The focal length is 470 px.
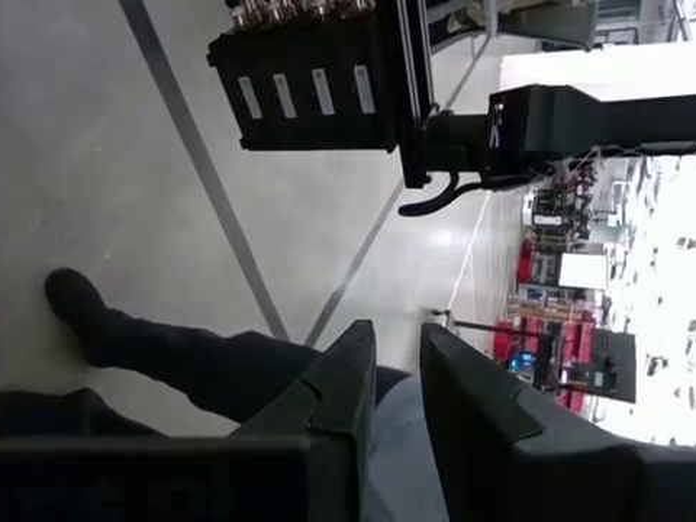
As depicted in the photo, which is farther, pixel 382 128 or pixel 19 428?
pixel 19 428

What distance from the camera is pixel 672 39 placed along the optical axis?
460.3 cm

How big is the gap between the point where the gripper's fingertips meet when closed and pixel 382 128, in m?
0.371

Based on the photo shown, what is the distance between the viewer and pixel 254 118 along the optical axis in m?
0.498

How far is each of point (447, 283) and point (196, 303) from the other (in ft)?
9.042

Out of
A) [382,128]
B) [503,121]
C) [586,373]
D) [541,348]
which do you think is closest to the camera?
[503,121]

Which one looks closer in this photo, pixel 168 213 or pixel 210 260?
pixel 168 213

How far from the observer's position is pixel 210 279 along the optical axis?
1.478 meters

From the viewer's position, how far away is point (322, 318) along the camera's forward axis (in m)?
2.118

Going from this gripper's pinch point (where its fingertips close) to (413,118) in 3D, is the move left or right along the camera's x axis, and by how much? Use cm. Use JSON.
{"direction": "right", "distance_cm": 5.2}

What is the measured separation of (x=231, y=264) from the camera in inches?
61.21

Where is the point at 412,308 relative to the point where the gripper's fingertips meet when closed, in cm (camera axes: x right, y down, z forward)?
(42.8, 30.1, 308.3)

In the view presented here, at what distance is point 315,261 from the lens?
6.655 feet

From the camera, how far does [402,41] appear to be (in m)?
0.414

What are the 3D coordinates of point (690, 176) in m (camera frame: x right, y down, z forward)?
(3.577, -0.885, 4.762)

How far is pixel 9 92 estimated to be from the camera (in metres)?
0.944

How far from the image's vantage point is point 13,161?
3.152 ft

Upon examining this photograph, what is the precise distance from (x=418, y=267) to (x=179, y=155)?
84.45 inches

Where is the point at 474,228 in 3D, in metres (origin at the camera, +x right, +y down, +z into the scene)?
(1.261, -0.323, 4.631)

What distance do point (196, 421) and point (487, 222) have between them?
166.58 inches

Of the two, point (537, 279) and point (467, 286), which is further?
point (537, 279)

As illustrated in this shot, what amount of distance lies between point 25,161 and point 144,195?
11.54 inches

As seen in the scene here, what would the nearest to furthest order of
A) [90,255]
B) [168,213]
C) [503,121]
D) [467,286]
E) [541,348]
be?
[503,121]
[90,255]
[168,213]
[541,348]
[467,286]

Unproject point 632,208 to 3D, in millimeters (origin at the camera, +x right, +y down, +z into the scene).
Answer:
(3153, -585, 5081)

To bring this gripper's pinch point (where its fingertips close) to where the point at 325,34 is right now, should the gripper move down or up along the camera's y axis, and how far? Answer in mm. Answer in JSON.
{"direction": "up", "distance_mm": 221}

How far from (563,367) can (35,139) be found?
403.4cm

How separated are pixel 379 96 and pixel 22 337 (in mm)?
965
